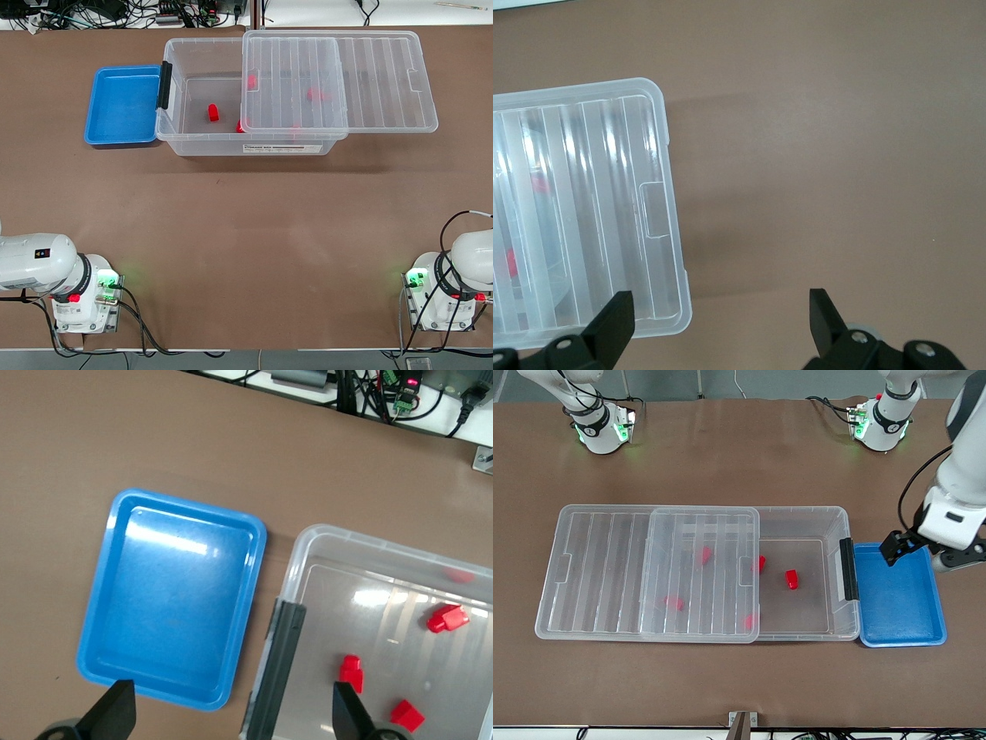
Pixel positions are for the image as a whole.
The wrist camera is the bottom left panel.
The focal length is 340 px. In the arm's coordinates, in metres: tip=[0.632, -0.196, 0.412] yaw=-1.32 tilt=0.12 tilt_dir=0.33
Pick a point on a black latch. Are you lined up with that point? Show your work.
Black latch: at (274, 682)
Spot straight below the gripper: (252, 618)
Error right in the picture ≈ 0.029 m
Error up in the picture ≈ -0.062 m
Picture right, in the arm's axes = (cos(yaw), sin(yaw)) = (cos(-1.32), sin(-1.32)) = (0.248, -0.969)
Picture up, in the arm's axes = (-sin(yaw), cos(yaw)) = (0.969, 0.248)
Move = error right × picture right + error up × picture up = 0.029 × (0.248, -0.969) + (-0.062) × (0.969, 0.248) = (-0.053, -0.043) m
Goal = tip + move = (0.632, -0.196) + (-0.053, -0.043) = (0.579, -0.239) m
Distance to move = √((-0.053)² + (-0.043)²) = 0.068 m
Lined up (within 0.02 m)? 0.068 ≥ 0.02, so no
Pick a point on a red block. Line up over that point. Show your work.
Red block: at (350, 671)
Spot straight below the gripper: (252, 618)
Error right in the picture ≈ 0.158 m
Error up in the picture ≈ -0.086 m
Picture right, in the arm's axes = (cos(yaw), sin(yaw)) = (cos(-1.32), sin(-1.32)) = (0.248, -0.969)
Picture up, in the arm's axes = (-sin(yaw), cos(yaw)) = (0.969, 0.248)
Move = error right × picture right + error up × picture up = 0.158 × (0.248, -0.969) + (-0.086) × (0.969, 0.248) = (-0.044, -0.174) m
Goal = tip + move = (0.632, -0.196) + (-0.044, -0.174) = (0.588, -0.370) m
Distance to move = √((-0.044)² + (-0.174)²) = 0.179 m
Lined up already (within 0.02 m)? 0.179 ≥ 0.02, so no
